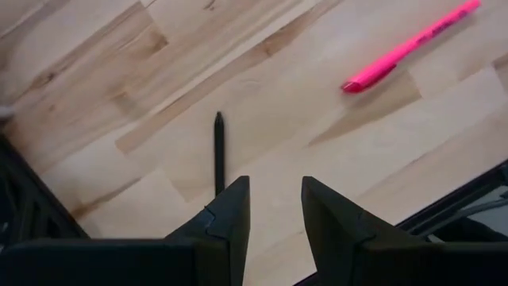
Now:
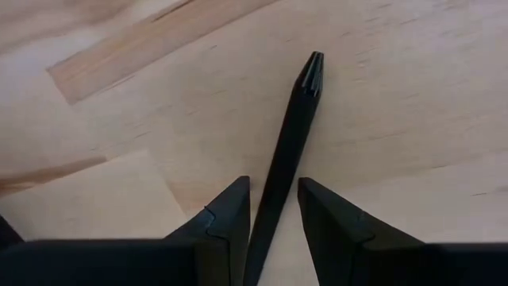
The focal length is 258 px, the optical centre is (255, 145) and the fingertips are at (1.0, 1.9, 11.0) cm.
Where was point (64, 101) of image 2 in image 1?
[122, 154]
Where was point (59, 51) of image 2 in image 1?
[120, 133]
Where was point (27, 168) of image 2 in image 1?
[100, 193]
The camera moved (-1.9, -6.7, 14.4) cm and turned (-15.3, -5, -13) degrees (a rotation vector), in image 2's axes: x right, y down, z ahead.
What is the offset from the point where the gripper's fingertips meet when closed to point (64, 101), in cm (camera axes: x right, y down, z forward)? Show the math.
Same point in image 1: (122, 154)
Lens distortion: small
Corrected for the turn = (122, 154) rotated by (15.3, 5, 13) degrees = (154, 57)
Parallax in x = 154 - 64 = 90 px
Pixels from centre = 154 - 255 = -101 px
Depth = (focal length × move right - pixels from centre × move ahead) / parallax = (258 × (-1.9) - (-101) × 14.4) / 90 = (-490.2 - (-1454.4)) / 90 = 964.2 / 90 = 10.7 cm
Right of the camera = (x - centre x) × depth / focal length = (64 - 255) × 10.7 / 258 = -7.9 cm
Down from the camera = (y - centre y) × depth / focal length = (101 - 145) × 10.7 / 258 = -1.8 cm
Offset = (right, down, depth) - fingertips = (-7.9, -1.8, 10.7) - (1.0, 1.9, 11.0) = (-8.9, -3.7, -0.3) cm
Between the fingers? no
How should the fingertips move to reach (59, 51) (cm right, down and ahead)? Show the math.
Same point in image 1: (120, 133)
Lens distortion: small
Corrected for the turn = (120, 133) rotated by (15.3, 5, 13) degrees = (154, 35)
Parallax in x = 154 - 59 = 95 px
Pixels from centre = 154 - 255 = -101 px
Depth = (focal length × move right - pixels from centre × move ahead) / parallax = (258 × (-1.9) - (-101) × 14.4) / 95 = (-490.2 - (-1454.4)) / 95 = 964.2 / 95 = 10.1 cm
Right of the camera = (x - centre x) × depth / focal length = (59 - 255) × 10.1 / 258 = -7.7 cm
Down from the camera = (y - centre y) × depth / focal length = (51 - 145) × 10.1 / 258 = -3.7 cm
Offset = (right, down, depth) - fingertips = (-7.7, -3.7, 10.1) - (1.0, 1.9, 11.0) = (-8.7, -5.6, -0.9) cm
Between the fingers? no
